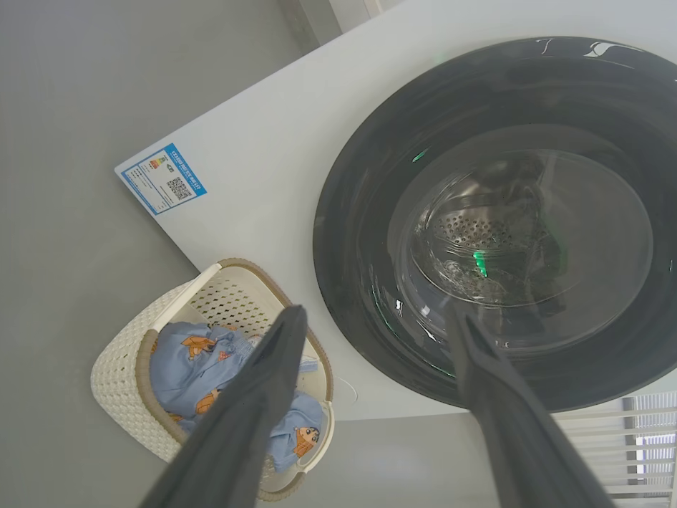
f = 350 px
<question>I'd like to know the width of the small blue label at [164, 183].</question>
<answer>65 mm</answer>
